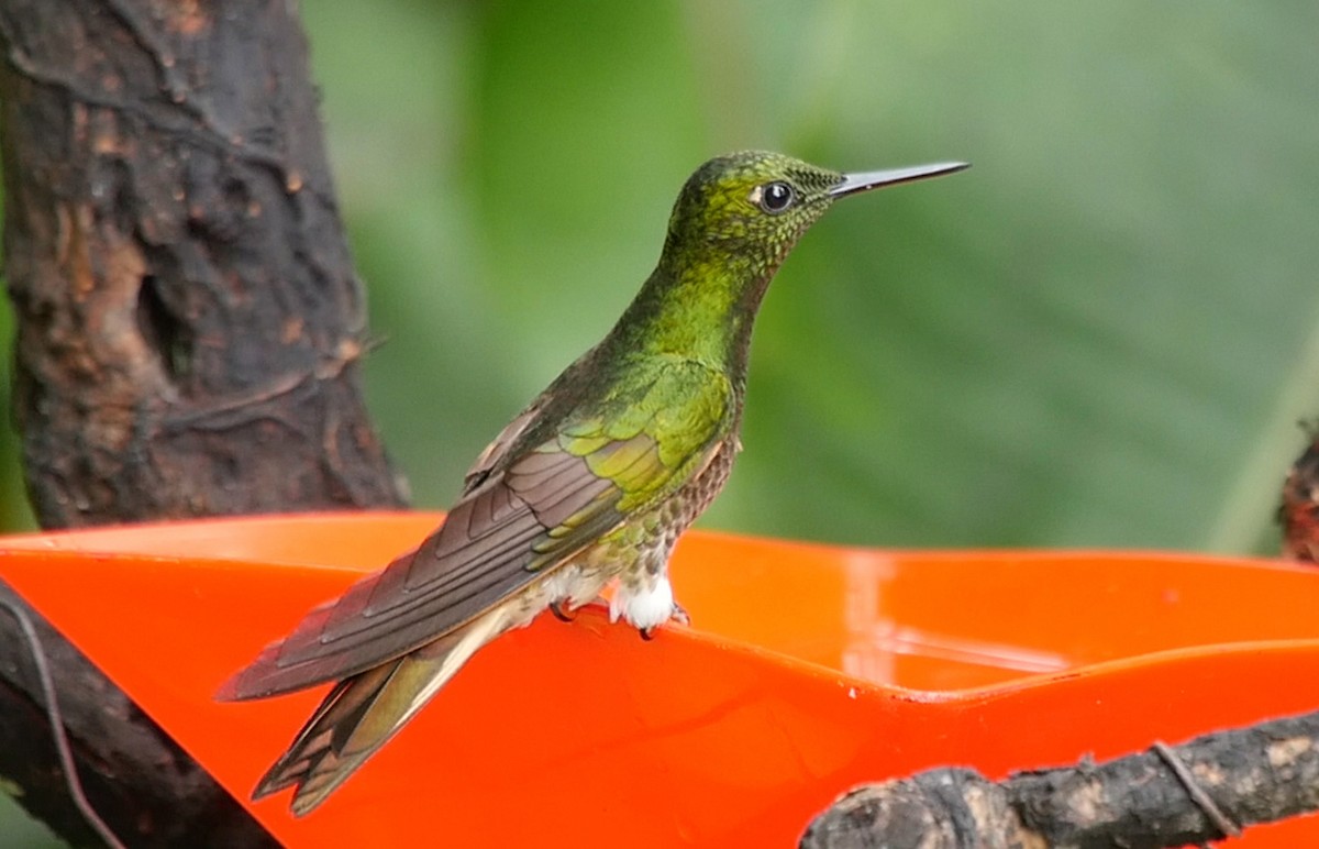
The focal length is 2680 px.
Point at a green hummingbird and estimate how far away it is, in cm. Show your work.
Location: (565, 478)
Endpoints: (264, 795), (918, 166)
Span in pixels = sqrt((918 - 264)^2 + (795 - 166)^2) = 907 px
True span ≈ 10.3 cm
Depth = focal length * true span / span in pixels = 2680 * 10.3 / 907 = 30.4 cm
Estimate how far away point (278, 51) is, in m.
0.364
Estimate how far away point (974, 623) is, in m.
0.339
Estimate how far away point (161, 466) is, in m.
0.361
